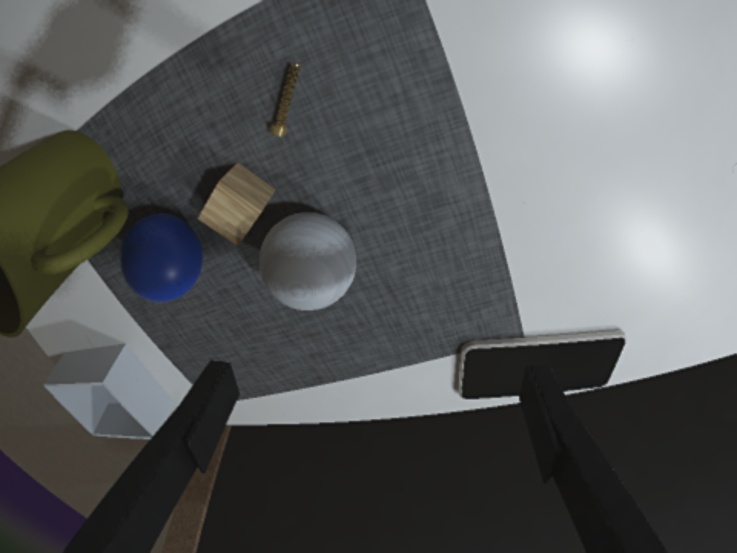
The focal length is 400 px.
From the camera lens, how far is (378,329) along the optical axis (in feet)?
0.987

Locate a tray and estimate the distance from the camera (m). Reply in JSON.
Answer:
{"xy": [122, 383], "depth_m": 0.323}

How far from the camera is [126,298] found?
1.000 feet

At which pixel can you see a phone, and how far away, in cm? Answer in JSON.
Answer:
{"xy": [562, 352], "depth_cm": 29.3}

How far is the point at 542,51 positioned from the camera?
6.99 inches

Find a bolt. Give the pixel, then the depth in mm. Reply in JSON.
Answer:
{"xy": [286, 102], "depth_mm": 200}

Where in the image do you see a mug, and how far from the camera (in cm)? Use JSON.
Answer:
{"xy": [26, 228], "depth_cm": 16.1}

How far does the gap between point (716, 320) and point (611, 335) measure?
0.415 ft

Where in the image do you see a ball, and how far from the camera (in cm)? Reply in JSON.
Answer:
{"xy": [307, 261], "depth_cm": 20.6}

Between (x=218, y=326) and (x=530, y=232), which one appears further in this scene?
(x=218, y=326)

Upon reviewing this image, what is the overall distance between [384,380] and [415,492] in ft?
1.210

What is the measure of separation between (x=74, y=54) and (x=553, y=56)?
11.50 inches

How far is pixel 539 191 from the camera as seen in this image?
0.226m

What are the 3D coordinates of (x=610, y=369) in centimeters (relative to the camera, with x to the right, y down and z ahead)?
(21.1, 8.2, 30.4)

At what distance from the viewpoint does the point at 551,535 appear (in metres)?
0.468

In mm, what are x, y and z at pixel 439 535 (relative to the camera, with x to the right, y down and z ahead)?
(101, 392, 519)

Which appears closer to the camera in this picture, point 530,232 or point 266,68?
point 266,68

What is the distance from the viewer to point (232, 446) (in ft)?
2.428

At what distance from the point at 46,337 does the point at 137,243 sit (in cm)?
28.3

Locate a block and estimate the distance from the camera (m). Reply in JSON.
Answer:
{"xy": [235, 203], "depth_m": 0.214}

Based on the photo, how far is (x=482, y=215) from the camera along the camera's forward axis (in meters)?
0.239

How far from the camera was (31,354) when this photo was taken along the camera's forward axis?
151.6cm

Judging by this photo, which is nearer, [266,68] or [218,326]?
[266,68]
